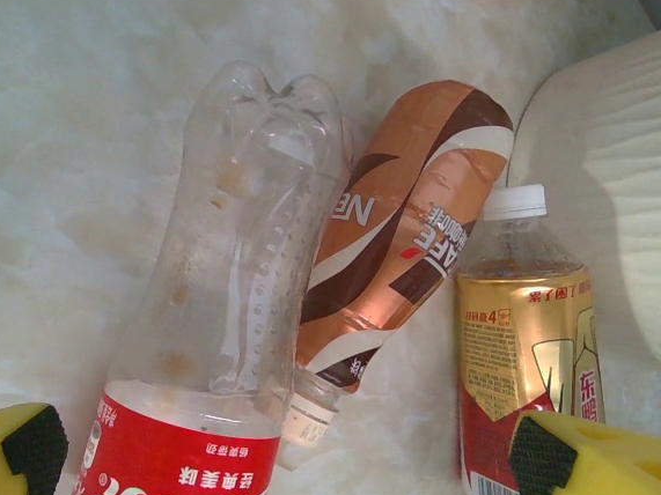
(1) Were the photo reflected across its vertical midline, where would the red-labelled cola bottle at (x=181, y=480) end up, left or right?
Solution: right
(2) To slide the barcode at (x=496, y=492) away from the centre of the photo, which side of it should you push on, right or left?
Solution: left
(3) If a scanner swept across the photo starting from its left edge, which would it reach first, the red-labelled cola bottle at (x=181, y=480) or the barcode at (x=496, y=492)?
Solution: the red-labelled cola bottle
